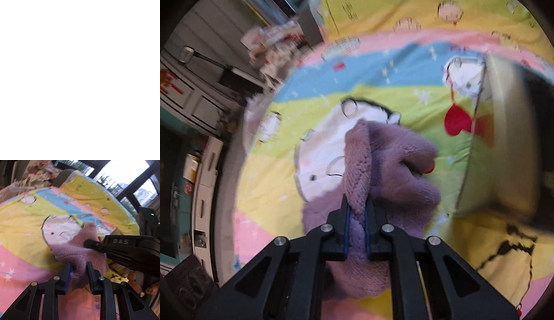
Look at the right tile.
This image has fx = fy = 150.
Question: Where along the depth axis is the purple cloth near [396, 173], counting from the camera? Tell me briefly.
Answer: Maybe 0.102 m.

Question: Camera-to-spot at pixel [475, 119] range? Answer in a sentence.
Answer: The spot at pixel [475, 119] sits about 0.129 m away.

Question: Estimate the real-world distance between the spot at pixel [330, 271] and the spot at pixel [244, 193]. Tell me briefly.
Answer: 0.252 m or so.

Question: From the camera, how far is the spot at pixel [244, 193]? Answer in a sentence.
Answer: The camera is 0.233 m from the spot at pixel [244, 193].

